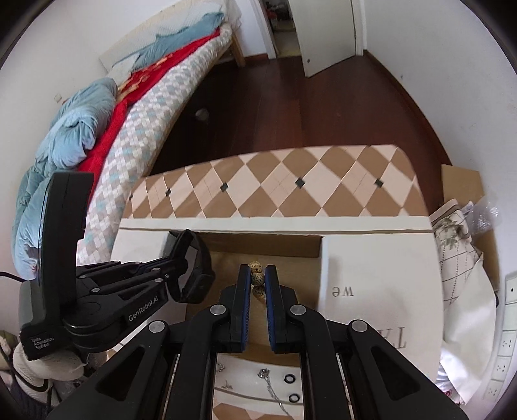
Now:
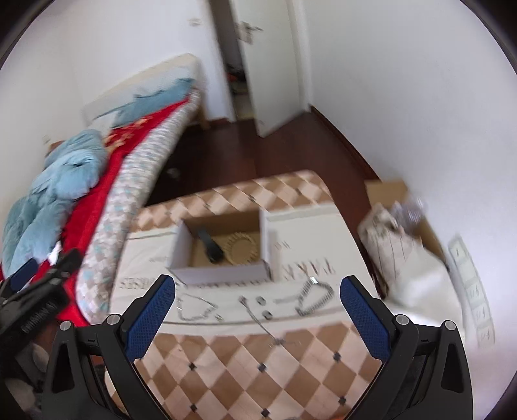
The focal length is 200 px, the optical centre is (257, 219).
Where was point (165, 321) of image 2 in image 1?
hidden
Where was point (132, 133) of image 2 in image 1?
[148, 76]
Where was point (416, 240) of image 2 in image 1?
[479, 257]
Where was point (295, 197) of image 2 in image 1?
[373, 193]
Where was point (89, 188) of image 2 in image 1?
[86, 151]
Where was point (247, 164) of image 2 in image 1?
[291, 107]
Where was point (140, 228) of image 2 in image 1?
[132, 213]
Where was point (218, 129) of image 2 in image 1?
[256, 66]
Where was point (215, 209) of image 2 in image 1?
[236, 194]
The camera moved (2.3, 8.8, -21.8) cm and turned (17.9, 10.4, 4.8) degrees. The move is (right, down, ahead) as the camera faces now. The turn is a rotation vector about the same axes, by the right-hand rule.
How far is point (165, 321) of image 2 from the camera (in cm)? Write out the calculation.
Match in image 1: hidden, so can't triangulate
Depth by eye ≈ 32.7 cm
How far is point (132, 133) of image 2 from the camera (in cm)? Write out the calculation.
Match in image 1: (148, 76)
Lens distortion: too large to triangulate
Depth by eye ≈ 111.9 cm
